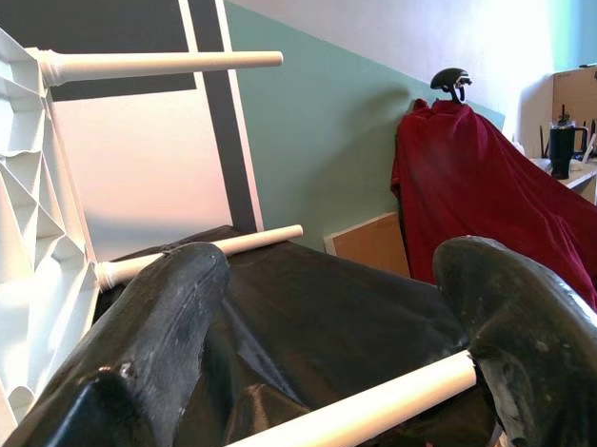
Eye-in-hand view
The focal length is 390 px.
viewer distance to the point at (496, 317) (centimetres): 7.4
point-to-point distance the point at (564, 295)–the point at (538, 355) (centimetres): 1.1
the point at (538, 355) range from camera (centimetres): 6.4
